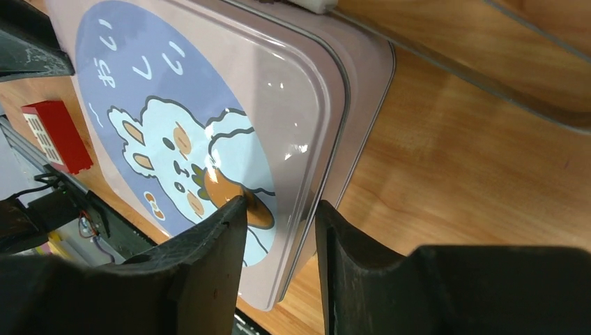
the spot at (x=81, y=65) depth from viewpoint: 18 cm
the spot at (x=479, y=89) depth (from camera): 13 cm
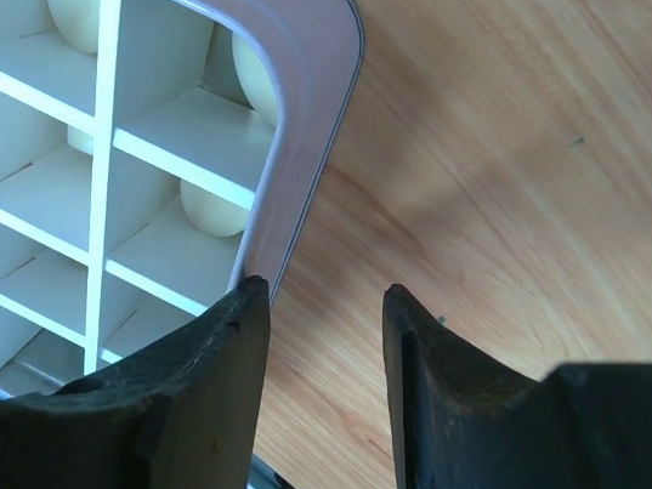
the spot at (x=495, y=68) depth from viewpoint: 14 cm
the spot at (x=321, y=43) depth (from camera): 12 cm
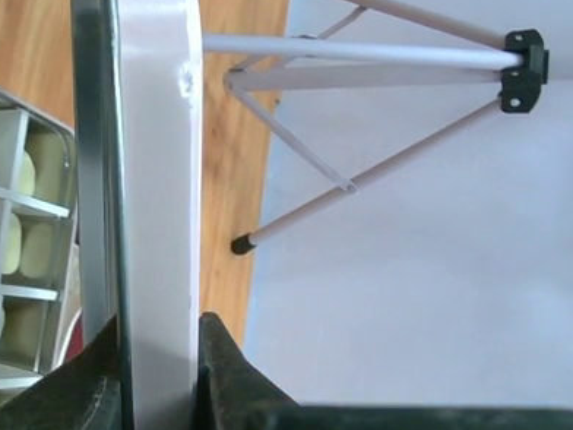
the spot at (x=113, y=43) depth from viewpoint: 8 cm
the spot at (x=244, y=168) depth (from camera): 71 cm
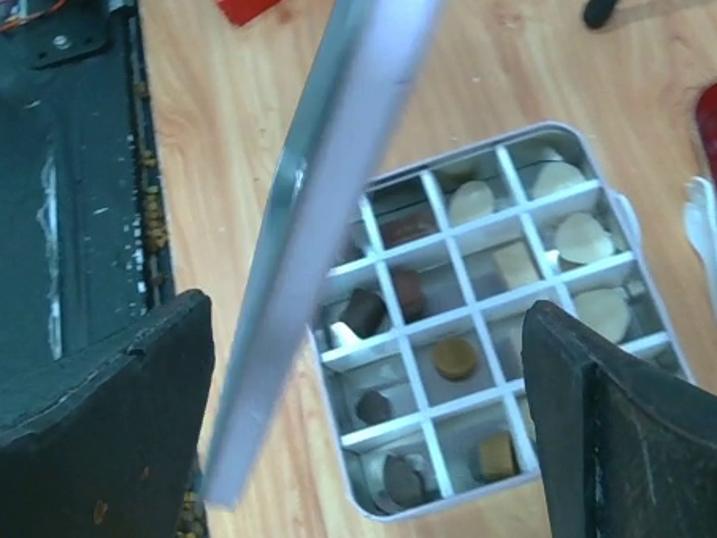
the spot at (x=327, y=310) depth from viewpoint: 42 cm
the spot at (x=194, y=399) depth (from camera): 14 cm
